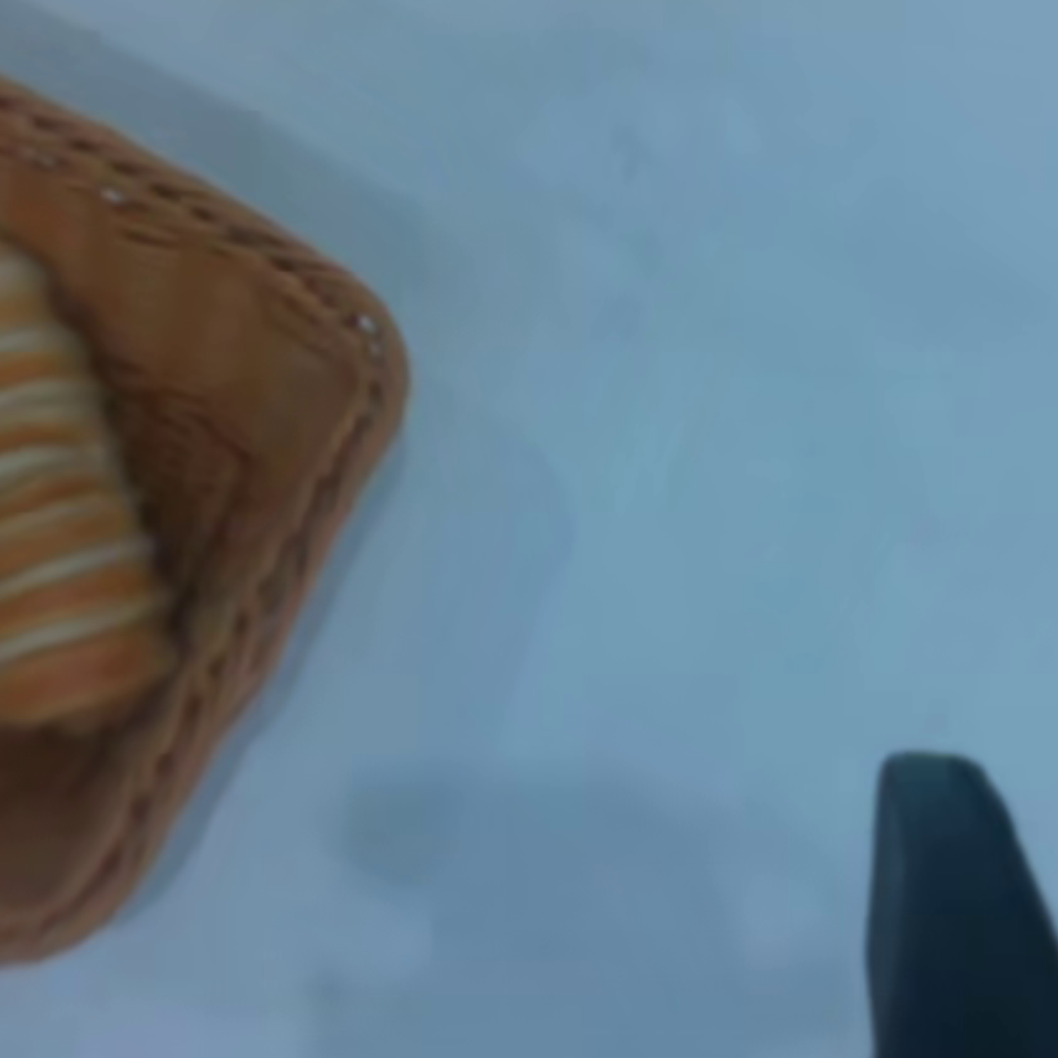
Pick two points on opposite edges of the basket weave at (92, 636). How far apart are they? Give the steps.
Actual size ≈ 21.2 cm
Edge pixels: (92, 126), (92, 928)
Size in pixels = 928 - 126 = 802 px
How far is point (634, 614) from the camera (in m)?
0.510
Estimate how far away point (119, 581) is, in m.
0.426
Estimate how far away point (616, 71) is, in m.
0.549
